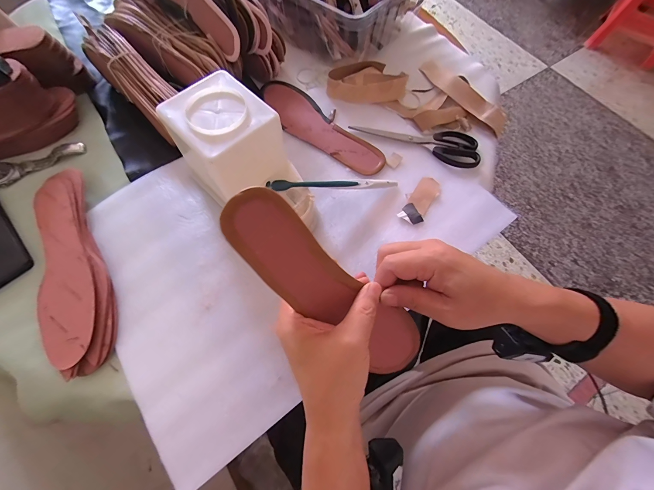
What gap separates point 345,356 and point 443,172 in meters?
0.323

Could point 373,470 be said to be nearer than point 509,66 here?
Yes

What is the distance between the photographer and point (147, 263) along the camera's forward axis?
1.205ft

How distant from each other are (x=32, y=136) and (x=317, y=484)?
60.7 cm

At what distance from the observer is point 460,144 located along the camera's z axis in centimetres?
44.8

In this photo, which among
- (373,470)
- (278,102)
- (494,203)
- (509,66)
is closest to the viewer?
(373,470)

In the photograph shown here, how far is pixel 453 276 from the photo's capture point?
0.250m

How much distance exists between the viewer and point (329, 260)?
0.815 ft

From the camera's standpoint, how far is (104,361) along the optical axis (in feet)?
1.111

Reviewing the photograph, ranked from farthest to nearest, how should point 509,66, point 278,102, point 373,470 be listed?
point 509,66
point 278,102
point 373,470

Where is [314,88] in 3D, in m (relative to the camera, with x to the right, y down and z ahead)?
(-0.021, -0.274, 0.503)

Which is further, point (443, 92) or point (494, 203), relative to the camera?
point (443, 92)

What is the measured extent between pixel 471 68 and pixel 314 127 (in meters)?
0.346

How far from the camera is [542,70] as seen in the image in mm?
1503

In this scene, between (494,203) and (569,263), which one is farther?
(569,263)

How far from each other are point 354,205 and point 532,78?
5.561 ft

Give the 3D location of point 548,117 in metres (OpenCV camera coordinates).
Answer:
(1.063, -0.616, 1.384)

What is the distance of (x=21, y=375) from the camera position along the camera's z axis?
1.124ft

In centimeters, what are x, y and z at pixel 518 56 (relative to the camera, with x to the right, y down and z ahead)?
(103.1, -101.9, 155.4)

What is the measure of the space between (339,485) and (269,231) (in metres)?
0.210

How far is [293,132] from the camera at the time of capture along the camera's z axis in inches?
17.52

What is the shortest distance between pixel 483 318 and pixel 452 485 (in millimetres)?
182

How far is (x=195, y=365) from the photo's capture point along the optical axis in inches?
12.51
